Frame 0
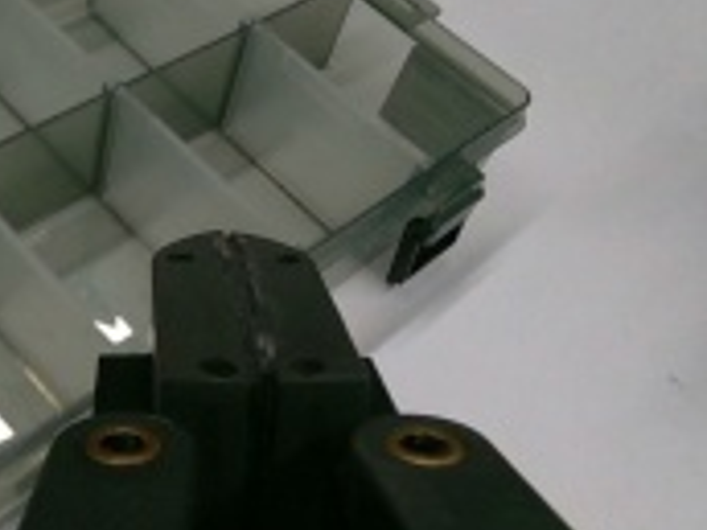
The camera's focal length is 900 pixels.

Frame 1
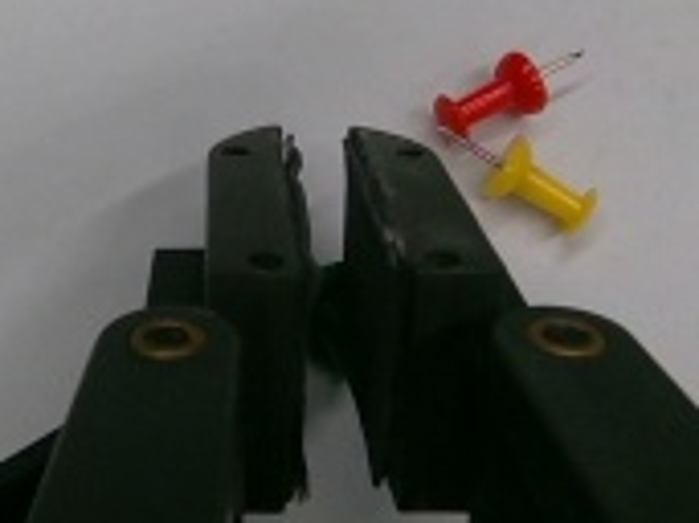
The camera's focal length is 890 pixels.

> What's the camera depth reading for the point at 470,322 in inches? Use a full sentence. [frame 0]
From where the picture was taken, the point at 470,322 is about 10.3 inches away.
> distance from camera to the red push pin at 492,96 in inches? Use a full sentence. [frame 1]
The red push pin at 492,96 is at a depth of 4.7 inches.
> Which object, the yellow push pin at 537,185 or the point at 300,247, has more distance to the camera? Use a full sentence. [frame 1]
For the yellow push pin at 537,185 versus the point at 300,247, the deeper object is the yellow push pin at 537,185.
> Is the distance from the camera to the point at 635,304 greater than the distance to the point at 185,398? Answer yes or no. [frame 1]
yes
